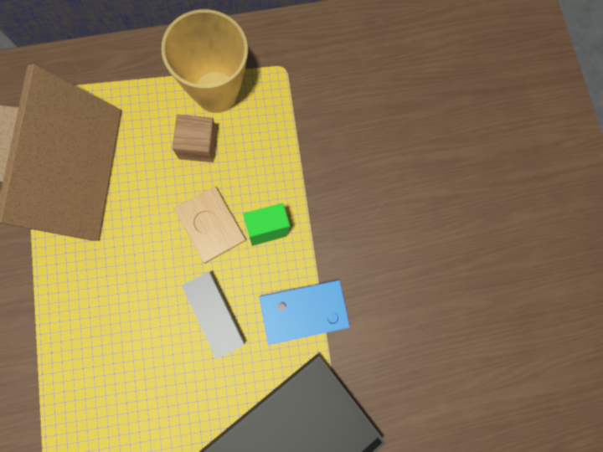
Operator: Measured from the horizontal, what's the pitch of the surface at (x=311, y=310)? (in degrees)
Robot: 0
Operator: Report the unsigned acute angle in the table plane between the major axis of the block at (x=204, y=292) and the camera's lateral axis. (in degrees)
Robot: 63
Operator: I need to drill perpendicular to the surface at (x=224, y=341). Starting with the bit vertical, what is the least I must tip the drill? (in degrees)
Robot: 0
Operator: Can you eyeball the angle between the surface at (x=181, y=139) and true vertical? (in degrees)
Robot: 90
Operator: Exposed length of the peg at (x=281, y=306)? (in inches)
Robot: 0.4
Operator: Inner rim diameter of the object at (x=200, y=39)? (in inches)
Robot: 2.9
